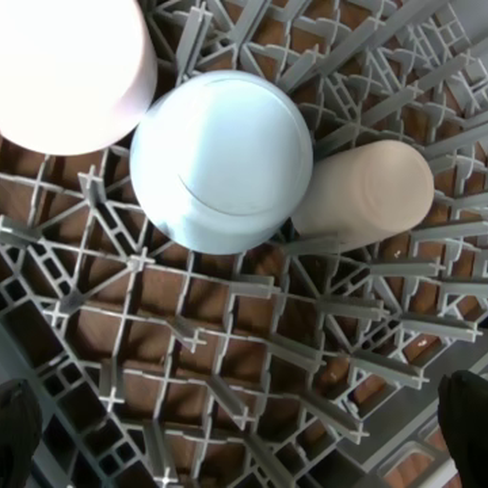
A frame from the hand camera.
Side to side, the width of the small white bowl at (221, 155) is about 11 cm.
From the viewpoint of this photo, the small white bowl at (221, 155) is 25 cm away.
